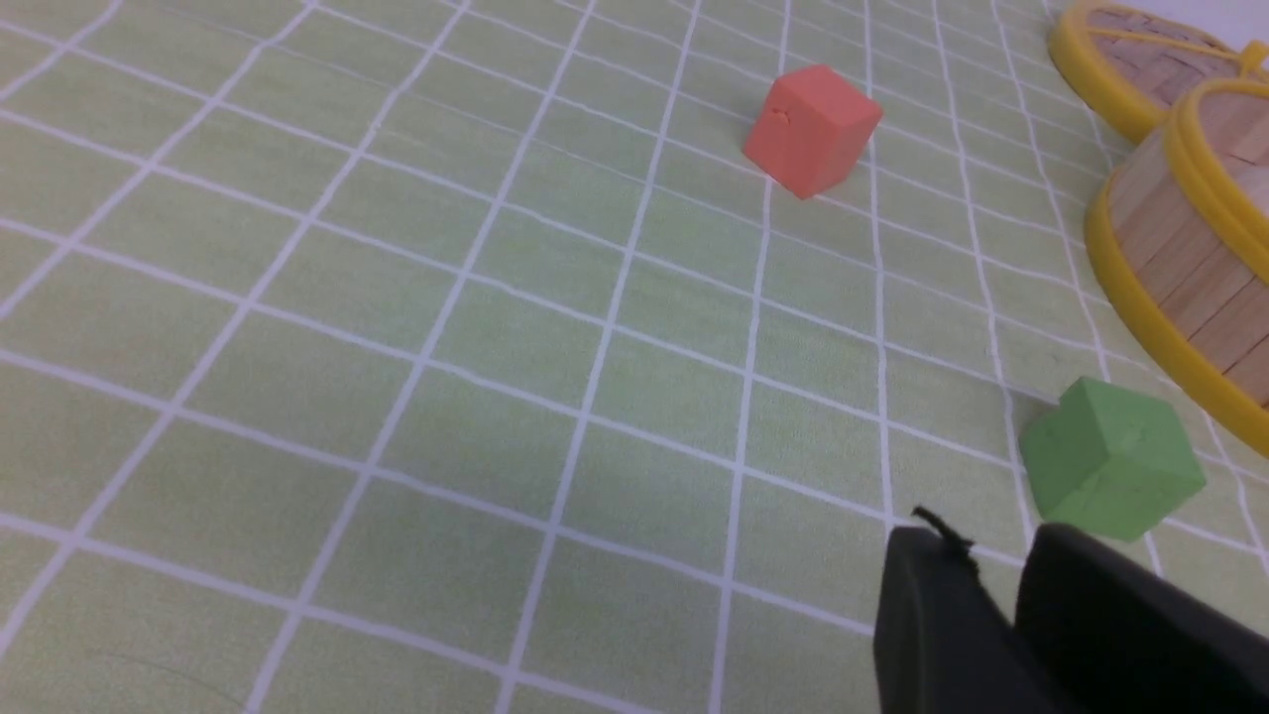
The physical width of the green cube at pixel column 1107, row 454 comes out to 5.6 cm.
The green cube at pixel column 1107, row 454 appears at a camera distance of 28.1 cm.
